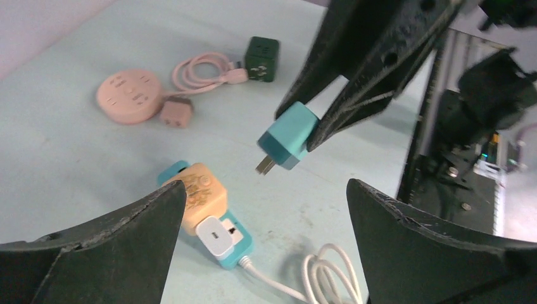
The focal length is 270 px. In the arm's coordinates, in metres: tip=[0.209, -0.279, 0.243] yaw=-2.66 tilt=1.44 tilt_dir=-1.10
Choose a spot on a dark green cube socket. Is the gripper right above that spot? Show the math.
Dark green cube socket: pixel (261, 55)
Going straight down, the gripper lands at: (261, 263)
Error right in the picture ≈ -0.003 m
Error up in the picture ≈ 0.327 m
Picture right, in the arm's axes = (cos(yaw), sin(yaw)) = (cos(-2.66), sin(-2.66)) = (-0.886, -0.463)
Picture up, in the arm's axes = (-sin(yaw), cos(yaw)) = (0.463, -0.886)
Move = error right × picture right + error up × picture up = -0.003 × (-0.886, -0.463) + 0.327 × (0.463, -0.886) = (0.154, -0.288) m
New position = tip + move = (0.209, -0.279) + (0.154, -0.288) = (0.363, -0.567) m
Distance to move = √(0.154² + (-0.288)²) = 0.327 m
Lined up (within 0.02 m)? 0.327 ≥ 0.02, so no
